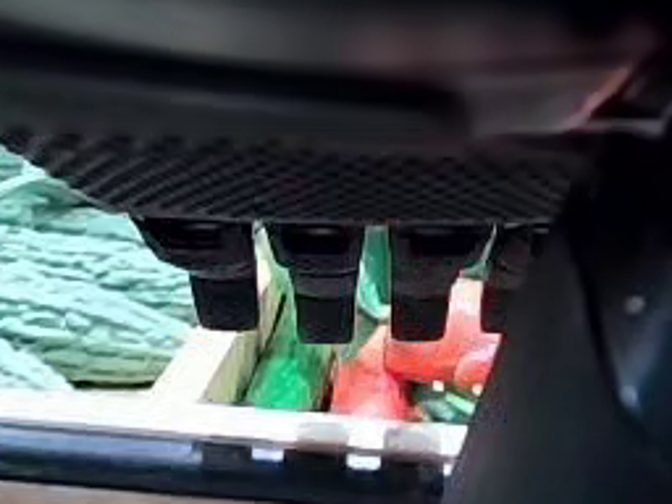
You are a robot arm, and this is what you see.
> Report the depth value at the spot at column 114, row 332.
0.335 m
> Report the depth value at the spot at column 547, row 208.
0.076 m
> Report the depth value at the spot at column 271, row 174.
0.078 m
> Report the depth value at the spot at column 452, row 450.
0.215 m
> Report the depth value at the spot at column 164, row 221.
0.131 m
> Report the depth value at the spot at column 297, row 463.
0.219 m
